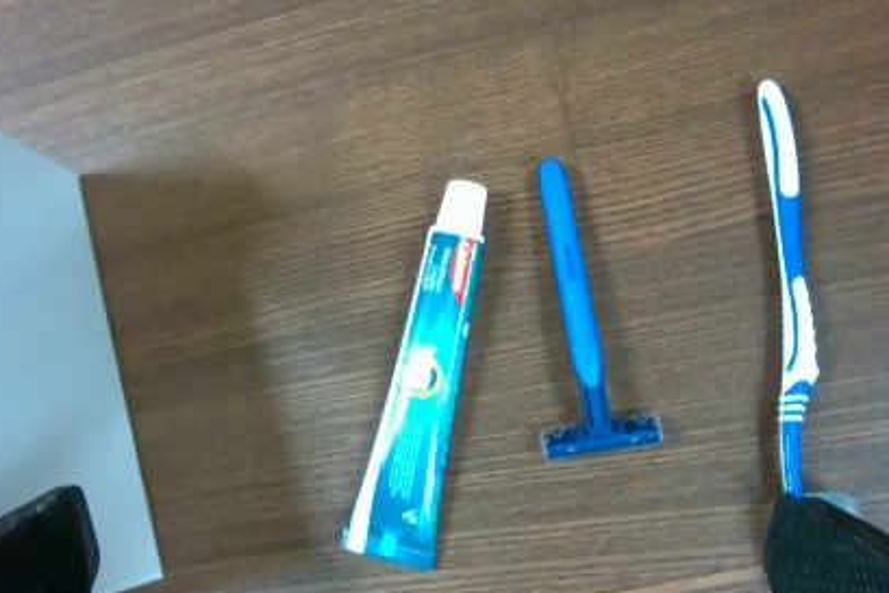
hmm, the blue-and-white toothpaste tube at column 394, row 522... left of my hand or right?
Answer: left
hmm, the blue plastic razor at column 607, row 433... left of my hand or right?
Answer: right
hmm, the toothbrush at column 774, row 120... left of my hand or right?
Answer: right
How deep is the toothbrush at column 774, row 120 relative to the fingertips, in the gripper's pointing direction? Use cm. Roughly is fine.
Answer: 19 cm
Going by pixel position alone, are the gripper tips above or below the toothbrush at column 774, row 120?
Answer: below
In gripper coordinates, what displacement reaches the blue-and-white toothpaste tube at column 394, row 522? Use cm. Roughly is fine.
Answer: left: 2 cm, down: 12 cm, forward: 12 cm
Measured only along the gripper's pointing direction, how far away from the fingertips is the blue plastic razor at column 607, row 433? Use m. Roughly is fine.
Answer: 0.13 m
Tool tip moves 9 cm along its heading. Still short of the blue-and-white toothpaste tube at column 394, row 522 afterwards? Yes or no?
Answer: yes
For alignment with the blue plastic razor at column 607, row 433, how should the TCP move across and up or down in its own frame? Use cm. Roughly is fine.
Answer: right: 6 cm, down: 8 cm
